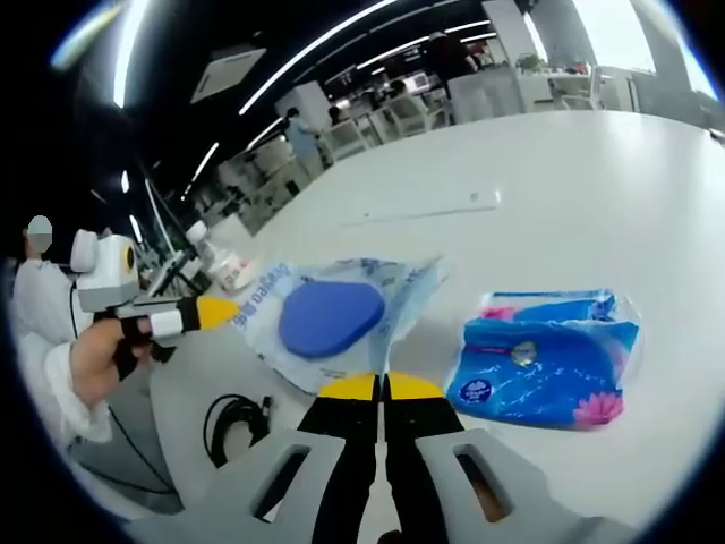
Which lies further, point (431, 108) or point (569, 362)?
point (431, 108)

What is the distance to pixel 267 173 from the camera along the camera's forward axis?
14.420 ft

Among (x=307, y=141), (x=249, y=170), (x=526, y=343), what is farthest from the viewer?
(x=249, y=170)

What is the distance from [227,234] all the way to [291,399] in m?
2.080

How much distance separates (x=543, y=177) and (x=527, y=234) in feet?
0.487

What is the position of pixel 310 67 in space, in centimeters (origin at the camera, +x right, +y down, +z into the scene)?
(-137.9, -416.4, 363.8)

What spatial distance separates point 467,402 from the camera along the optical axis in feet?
0.445

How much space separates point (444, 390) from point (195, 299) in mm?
233

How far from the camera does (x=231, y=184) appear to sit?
431.1cm

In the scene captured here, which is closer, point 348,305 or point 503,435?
point 503,435

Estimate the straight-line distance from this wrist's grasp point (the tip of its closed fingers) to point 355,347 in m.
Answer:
0.038

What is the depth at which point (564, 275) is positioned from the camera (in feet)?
0.562

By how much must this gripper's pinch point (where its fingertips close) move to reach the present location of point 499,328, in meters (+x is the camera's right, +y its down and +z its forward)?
(0.068, -0.014, 0.010)

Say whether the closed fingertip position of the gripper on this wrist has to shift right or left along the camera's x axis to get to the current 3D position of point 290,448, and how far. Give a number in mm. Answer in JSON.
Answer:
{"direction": "left", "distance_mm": 36}

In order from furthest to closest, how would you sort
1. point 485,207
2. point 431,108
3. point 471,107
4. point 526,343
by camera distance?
point 431,108
point 471,107
point 485,207
point 526,343

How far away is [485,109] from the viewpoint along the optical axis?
1.098m

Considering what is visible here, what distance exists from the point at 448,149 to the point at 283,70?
4.666 meters

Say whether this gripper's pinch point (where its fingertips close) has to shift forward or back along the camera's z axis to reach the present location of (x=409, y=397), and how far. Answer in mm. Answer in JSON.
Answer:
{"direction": "back", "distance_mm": 46}

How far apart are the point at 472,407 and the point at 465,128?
793 mm

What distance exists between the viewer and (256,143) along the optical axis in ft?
13.760

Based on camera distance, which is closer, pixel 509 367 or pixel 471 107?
pixel 509 367

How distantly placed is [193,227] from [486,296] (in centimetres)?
36.7

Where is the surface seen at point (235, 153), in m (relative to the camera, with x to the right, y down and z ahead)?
(-3.045, -2.402, 4.113)

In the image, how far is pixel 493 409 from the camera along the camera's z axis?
0.124 m

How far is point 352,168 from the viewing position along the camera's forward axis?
0.826 metres

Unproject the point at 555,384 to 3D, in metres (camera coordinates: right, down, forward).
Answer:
(0.119, 0.080, 0.111)

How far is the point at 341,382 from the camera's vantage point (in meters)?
0.094
